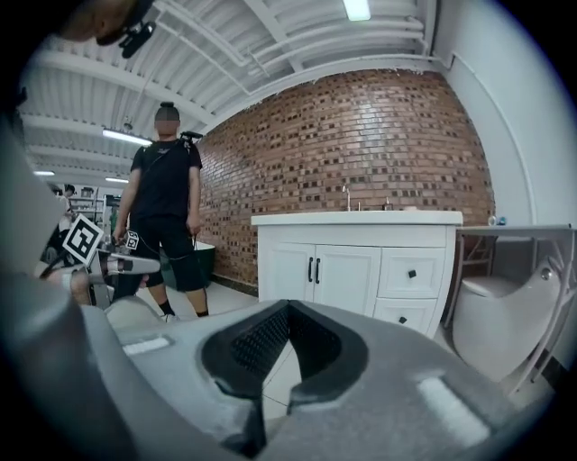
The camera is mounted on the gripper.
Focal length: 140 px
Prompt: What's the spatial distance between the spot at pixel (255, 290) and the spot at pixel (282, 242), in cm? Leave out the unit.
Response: 94.4

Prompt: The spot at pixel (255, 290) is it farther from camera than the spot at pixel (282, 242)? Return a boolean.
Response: true

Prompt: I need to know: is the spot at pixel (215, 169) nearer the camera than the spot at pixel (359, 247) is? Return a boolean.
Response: false

